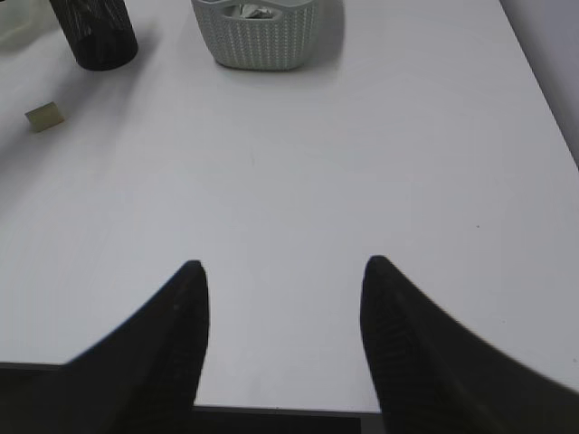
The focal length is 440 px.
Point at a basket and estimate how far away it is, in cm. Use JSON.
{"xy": [278, 42], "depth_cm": 49.2}
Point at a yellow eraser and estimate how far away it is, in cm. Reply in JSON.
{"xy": [47, 117], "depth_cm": 47.1}
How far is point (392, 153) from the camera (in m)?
0.442
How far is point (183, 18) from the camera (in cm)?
60.6
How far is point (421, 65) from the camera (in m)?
0.529
